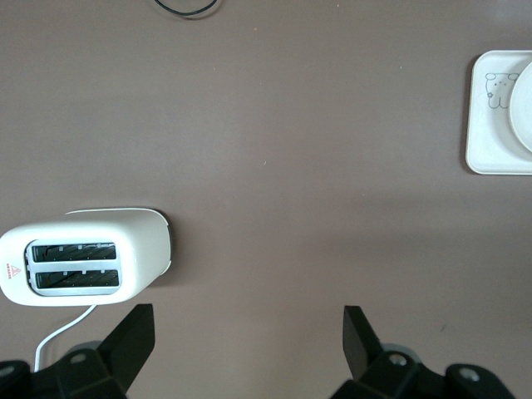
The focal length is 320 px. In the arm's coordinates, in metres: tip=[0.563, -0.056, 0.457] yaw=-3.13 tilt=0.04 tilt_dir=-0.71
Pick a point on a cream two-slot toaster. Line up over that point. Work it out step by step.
Cream two-slot toaster: pixel (83, 266)
Where the gripper would land: (270, 220)
Gap right in the picture ≈ -0.291 m
Gap up in the picture ≈ -0.054 m
Picture right, in the arm's axes = (cos(yaw), sin(yaw)) = (cos(-3.13), sin(-3.13)) = (-1.000, -0.012)
Picture up, in the arm's axes = (-sin(yaw), cos(yaw)) = (0.012, -1.000)
Move = gap right × picture right + gap up × picture up = -0.291 × (-1.000, -0.012) + (-0.054) × (0.012, -1.000) = (0.290, 0.057) m
New position = tip + move = (0.563, -0.056) + (0.290, 0.057) = (0.853, 0.001) m
Length of the move = √(0.290² + 0.057²) = 0.296 m
Lined up before the move (within 0.02 m)? 0.296 ≥ 0.02, so no
